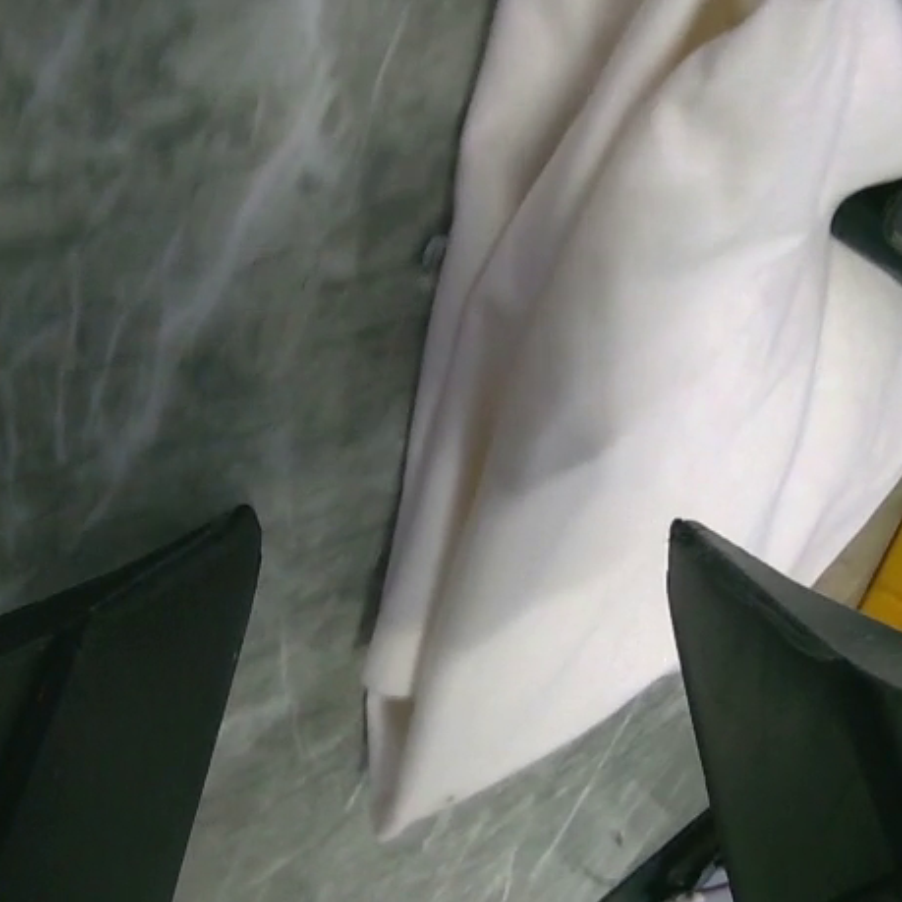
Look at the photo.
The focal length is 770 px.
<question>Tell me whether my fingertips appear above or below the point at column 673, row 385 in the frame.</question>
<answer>below</answer>
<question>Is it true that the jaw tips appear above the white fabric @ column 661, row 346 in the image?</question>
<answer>no</answer>
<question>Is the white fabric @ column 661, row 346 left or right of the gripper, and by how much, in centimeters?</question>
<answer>right: 4.1 centimeters</answer>
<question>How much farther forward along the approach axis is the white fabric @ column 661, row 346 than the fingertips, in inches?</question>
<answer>roughly 1.5 inches</answer>
